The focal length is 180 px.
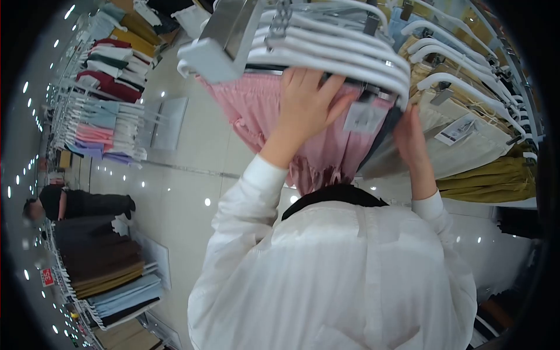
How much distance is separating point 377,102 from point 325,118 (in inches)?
3.24

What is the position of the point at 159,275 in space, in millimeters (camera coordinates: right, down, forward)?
(-1454, 1155, 1626)

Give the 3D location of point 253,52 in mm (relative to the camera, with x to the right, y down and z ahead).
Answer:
(-28, -148, 165)

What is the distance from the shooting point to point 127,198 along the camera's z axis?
6.926 ft

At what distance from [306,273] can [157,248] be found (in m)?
2.312

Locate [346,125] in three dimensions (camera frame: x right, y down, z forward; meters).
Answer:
(0.124, -0.101, 0.292)

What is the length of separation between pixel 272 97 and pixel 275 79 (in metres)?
0.038

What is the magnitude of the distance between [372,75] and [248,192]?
10.16 inches

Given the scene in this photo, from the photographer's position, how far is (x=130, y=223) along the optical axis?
6.630 feet

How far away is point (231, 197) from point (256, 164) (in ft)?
0.261

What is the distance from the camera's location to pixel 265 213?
0.326 meters

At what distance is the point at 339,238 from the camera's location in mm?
191

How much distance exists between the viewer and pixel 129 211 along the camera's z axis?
209.0 cm

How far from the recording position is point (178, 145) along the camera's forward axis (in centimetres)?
180.3

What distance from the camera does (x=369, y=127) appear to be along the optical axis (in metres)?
0.276

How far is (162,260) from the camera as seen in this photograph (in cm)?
168.6

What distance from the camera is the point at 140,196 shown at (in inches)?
82.05
